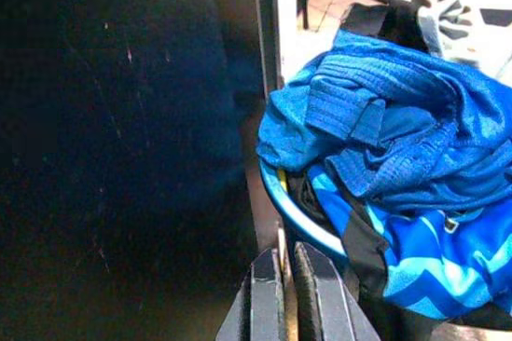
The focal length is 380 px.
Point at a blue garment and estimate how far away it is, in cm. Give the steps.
Location: (413, 128)
Edge pixels: (380, 204), (425, 55)
Size in the image = sqrt((425 - 380)^2 + (204 - 55)^2) = 156 px
True size ≈ 13.5 cm
Distance = focal length * true size / size in the image = 380 * 13.5 / 156 = 32.9 cm
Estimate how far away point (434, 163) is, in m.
0.310
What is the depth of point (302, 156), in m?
0.379
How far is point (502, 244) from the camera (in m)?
0.294
